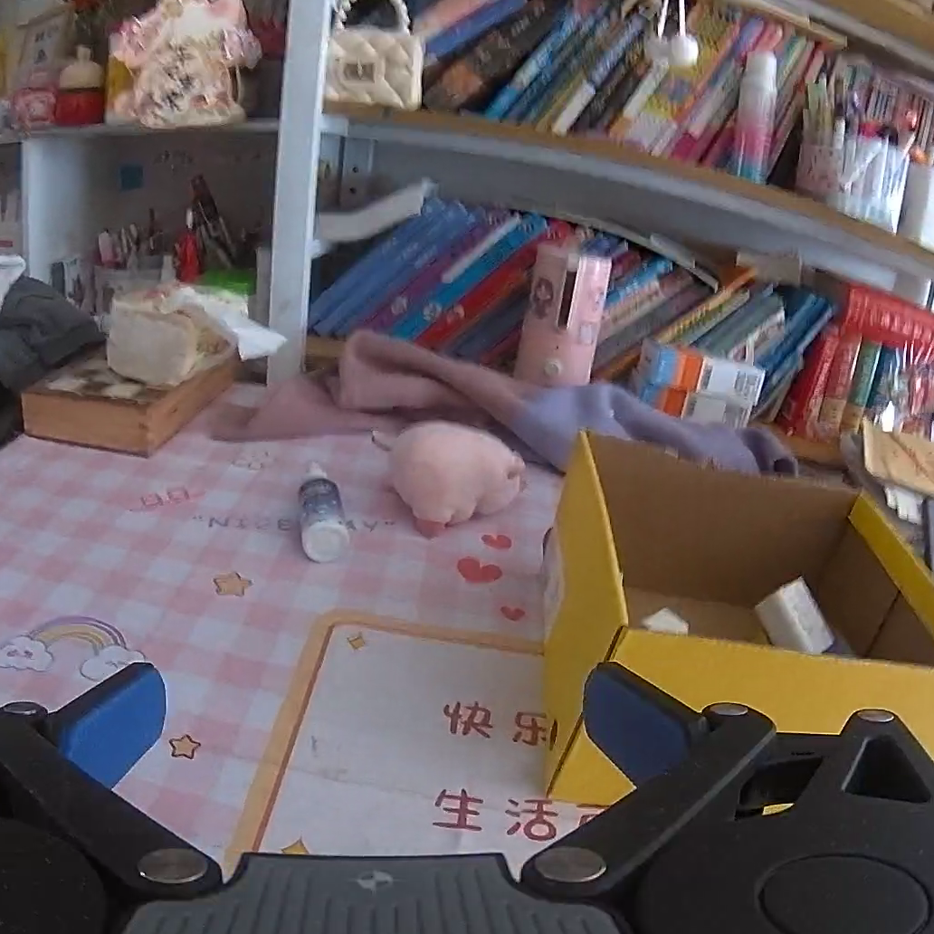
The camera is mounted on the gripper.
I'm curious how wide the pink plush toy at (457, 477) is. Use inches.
about 4.0 inches
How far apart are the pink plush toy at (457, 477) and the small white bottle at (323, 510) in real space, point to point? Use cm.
about 10.8 centimetres
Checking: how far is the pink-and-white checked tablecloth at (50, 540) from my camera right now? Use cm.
about 46.8 centimetres
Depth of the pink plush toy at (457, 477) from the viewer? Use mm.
about 514 millimetres
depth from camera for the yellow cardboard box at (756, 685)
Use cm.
about 25.9 centimetres
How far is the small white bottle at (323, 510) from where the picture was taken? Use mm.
about 483 millimetres
